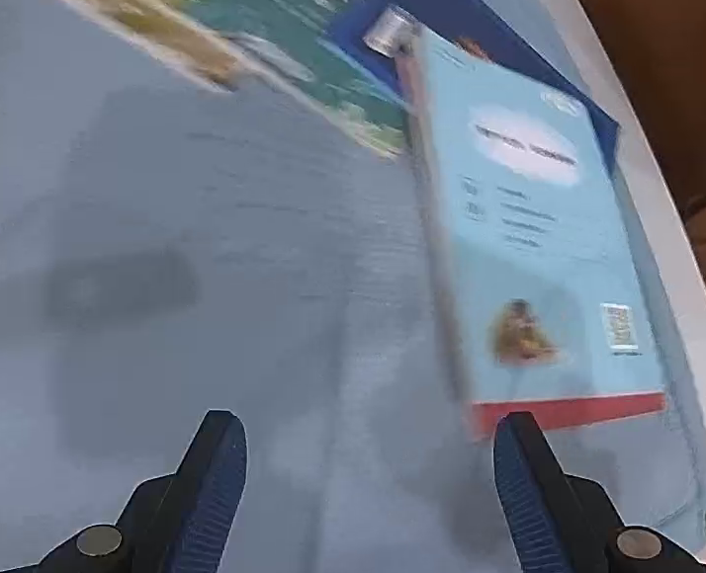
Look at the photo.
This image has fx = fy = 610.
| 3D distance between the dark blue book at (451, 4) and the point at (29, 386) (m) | 0.357 |
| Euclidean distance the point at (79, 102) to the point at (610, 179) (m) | 0.348 |
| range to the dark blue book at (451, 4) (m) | 0.388 |
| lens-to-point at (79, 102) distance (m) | 0.231 |
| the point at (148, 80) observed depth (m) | 0.253 |
